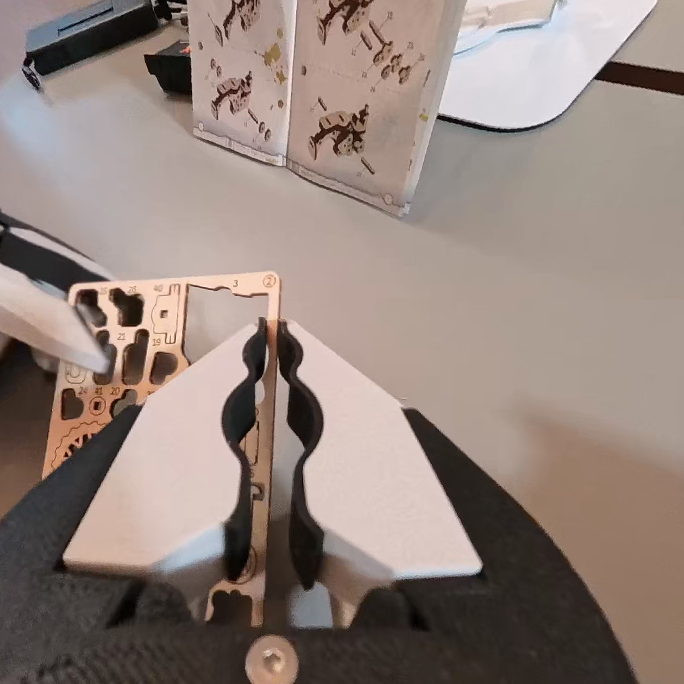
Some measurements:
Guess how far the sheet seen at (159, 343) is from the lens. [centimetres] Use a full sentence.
Measured from the camera, the sheet seen at (159, 343) is 15.6 cm away.

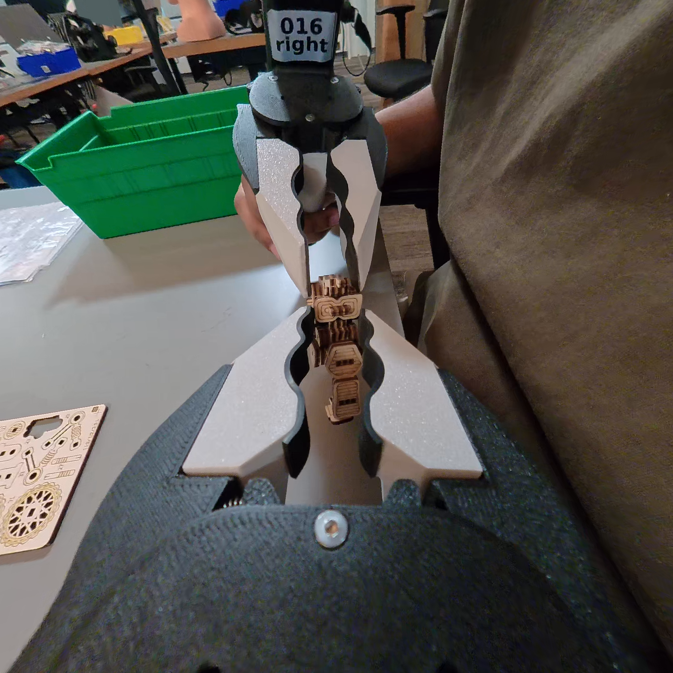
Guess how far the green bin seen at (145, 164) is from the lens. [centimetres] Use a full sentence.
Measured from the camera, the green bin seen at (145, 164) is 32.3 cm away.

